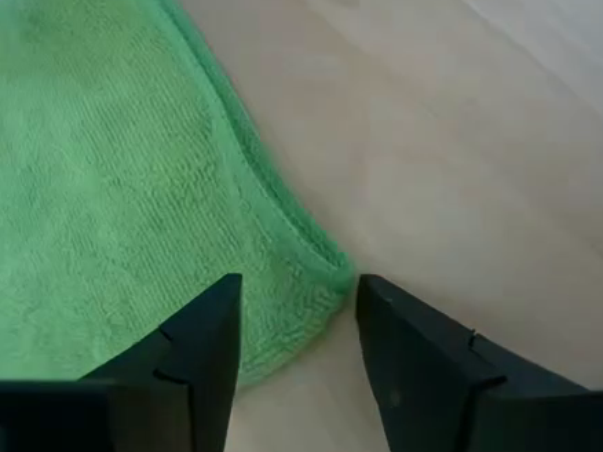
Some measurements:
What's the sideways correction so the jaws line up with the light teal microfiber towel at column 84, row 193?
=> 7.8 cm to the left
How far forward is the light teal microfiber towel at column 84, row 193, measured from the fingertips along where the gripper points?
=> 6.4 cm
